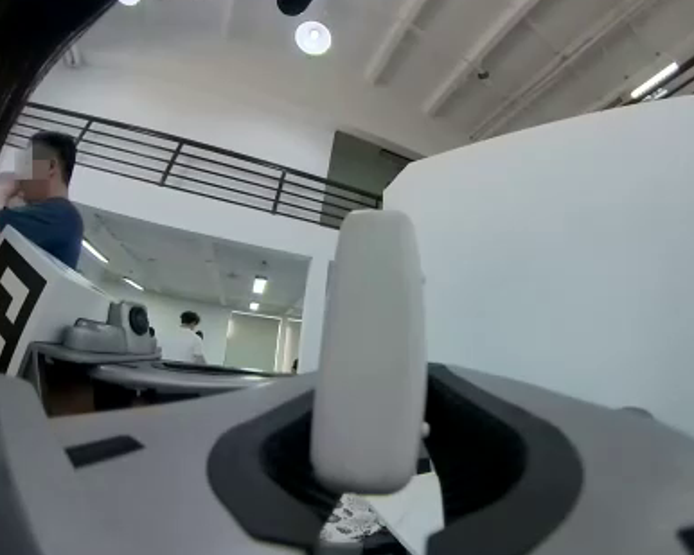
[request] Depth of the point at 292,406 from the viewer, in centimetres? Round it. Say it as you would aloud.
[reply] eight centimetres
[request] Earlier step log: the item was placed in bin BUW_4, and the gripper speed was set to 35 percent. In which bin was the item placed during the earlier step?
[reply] Bin BUW_4
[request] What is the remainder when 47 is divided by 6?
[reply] The remainder is 5.
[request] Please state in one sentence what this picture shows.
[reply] The picture shows a close view of a pale, rounded upright object above grey and black equipment, inside a high-ceilinged white room with people in the background.
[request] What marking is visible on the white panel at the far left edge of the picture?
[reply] It bears a bold black geometric marking with white shapes inside it.
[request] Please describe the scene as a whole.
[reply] A pale, rounded upright object stands in the foreground over a grey surface with a dark recessed area, and a large white panel rises on the right. Behind it is a bright indoor space with white walls, ceiling lights and an upper level with a dark railing. A person in a dark blue top is at the left, and another person in white is farther back.
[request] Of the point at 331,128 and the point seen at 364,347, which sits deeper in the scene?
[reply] the point at 331,128
